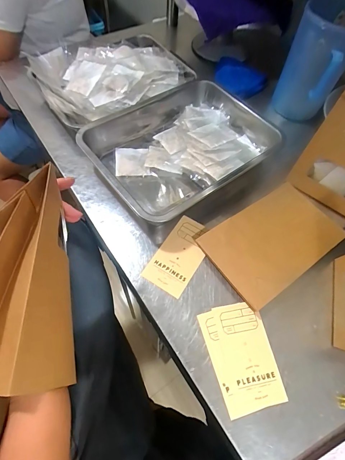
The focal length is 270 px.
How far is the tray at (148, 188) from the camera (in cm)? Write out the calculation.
Edge pixels: (110, 185), (242, 102)
Physical span: about 32.1 cm
Span in pixels = sqrt((242 - 110)^2 + (185 - 102)^2) = 156 px
Depth = focal length * physical span / span in pixels = 270 * 32.1 / 156 = 55.6 cm
